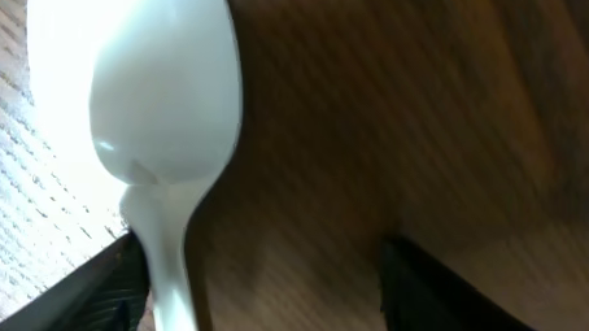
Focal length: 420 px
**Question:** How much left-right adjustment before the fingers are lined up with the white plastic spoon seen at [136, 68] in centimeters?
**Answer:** 2.2 cm left

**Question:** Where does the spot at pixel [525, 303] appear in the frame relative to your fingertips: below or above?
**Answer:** below

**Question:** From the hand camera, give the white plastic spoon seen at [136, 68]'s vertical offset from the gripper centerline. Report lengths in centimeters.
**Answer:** 4.4 cm up

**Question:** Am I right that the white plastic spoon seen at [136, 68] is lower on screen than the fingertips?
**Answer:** no

